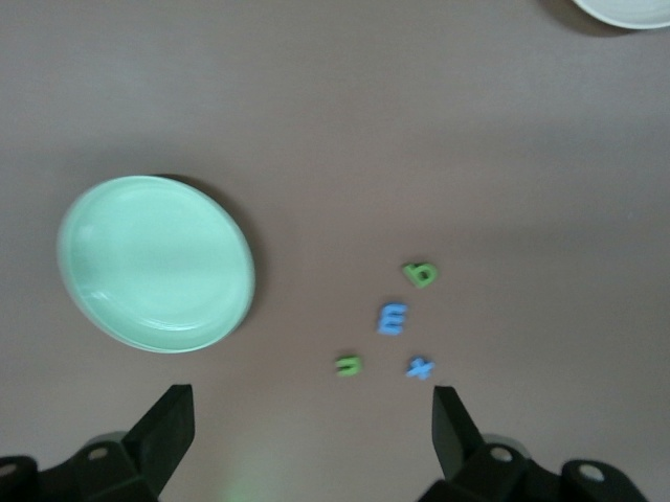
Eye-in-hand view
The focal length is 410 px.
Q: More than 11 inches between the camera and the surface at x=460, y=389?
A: Yes.
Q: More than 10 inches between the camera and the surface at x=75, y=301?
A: Yes.
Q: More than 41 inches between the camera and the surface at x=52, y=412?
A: No.
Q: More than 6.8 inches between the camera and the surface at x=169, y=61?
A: Yes.
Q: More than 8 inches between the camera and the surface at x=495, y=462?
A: No.
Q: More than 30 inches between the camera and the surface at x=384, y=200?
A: No.
